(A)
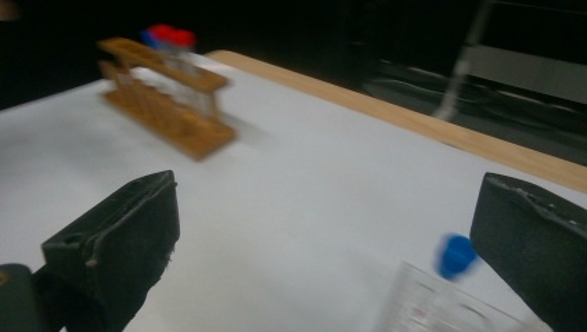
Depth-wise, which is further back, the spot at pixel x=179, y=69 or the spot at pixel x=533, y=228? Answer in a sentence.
My answer is the spot at pixel x=179, y=69.

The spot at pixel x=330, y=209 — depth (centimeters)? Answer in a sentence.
Its depth is about 31.0cm.

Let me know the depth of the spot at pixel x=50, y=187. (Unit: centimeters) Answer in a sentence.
I'd say 32.7cm.

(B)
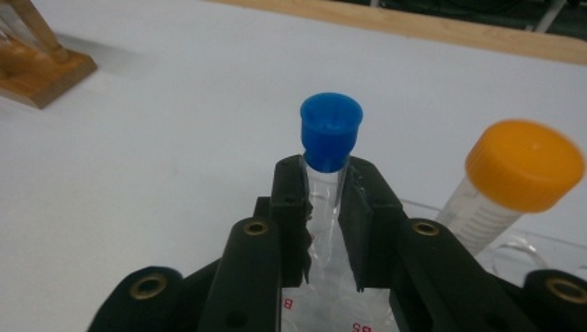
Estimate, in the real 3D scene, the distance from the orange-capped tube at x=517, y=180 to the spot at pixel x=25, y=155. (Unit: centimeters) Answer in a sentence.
That's roughly 30.6cm.

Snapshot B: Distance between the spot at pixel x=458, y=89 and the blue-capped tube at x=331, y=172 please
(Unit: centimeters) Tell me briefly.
About 24.0cm.

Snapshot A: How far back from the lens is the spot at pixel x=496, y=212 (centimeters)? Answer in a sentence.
It's roughly 7.7cm from the lens.

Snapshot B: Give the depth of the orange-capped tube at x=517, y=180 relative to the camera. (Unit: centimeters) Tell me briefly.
Close to 6.5cm.

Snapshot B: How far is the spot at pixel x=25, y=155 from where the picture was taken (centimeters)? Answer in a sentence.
I'd say 23.2cm.

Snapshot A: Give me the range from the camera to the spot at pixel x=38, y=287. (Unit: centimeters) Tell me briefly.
Approximately 5.4cm.

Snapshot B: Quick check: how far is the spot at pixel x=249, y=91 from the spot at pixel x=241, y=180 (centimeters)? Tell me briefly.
Looks like 9.7cm.

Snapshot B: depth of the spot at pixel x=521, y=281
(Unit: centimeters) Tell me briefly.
16.4cm or so.

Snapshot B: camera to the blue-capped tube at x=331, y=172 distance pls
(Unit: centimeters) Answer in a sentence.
It's 8.1cm away.

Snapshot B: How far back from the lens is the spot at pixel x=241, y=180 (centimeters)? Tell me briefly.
Somewhere near 21.2cm.

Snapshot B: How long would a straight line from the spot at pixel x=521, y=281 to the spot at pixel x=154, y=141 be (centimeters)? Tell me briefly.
Looks like 26.0cm.

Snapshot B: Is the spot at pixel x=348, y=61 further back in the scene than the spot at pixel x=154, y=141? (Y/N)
Y

